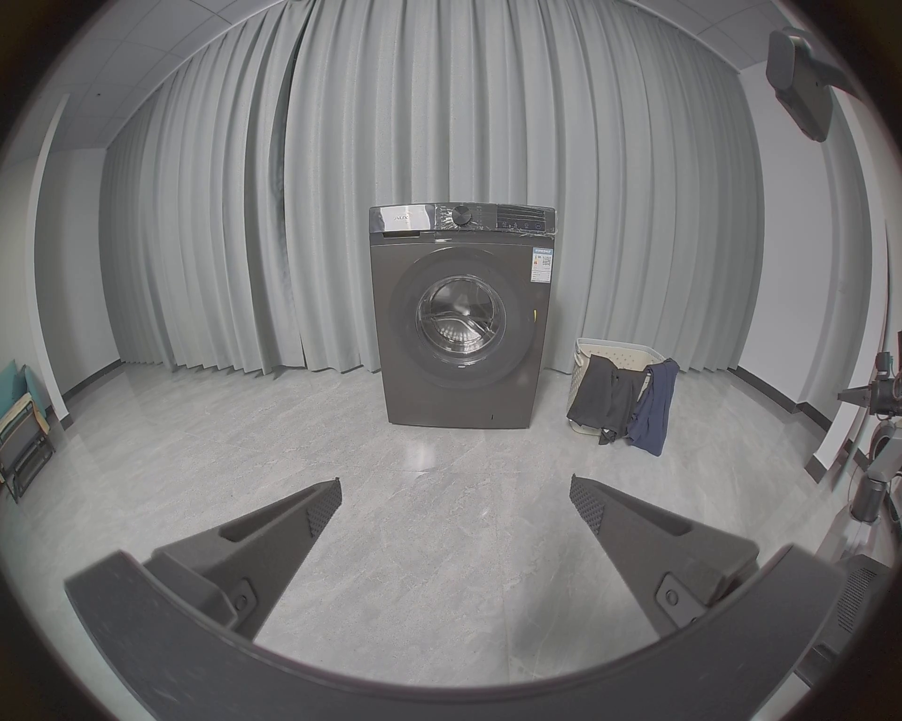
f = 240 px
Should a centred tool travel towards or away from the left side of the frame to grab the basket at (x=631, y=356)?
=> away from
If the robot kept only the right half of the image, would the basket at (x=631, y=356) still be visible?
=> yes
